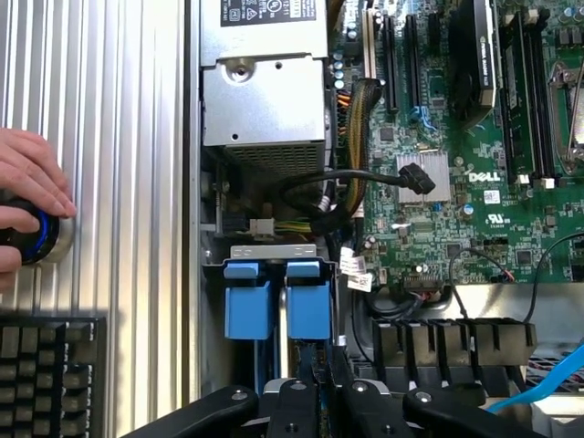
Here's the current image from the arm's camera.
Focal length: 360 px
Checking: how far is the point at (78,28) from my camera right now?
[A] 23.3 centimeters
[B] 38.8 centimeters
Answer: [B] 38.8 centimeters
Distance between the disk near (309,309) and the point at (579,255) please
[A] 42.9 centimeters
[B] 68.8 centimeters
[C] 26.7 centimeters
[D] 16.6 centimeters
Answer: [C] 26.7 centimeters
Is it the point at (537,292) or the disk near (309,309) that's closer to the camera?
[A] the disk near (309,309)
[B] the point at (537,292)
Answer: [A] the disk near (309,309)
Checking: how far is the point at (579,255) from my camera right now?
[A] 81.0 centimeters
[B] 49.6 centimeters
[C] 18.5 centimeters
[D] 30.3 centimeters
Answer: [D] 30.3 centimeters
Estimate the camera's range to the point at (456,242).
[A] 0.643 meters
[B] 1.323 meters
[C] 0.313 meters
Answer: [C] 0.313 meters
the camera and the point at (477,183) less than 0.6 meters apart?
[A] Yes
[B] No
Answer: [A] Yes
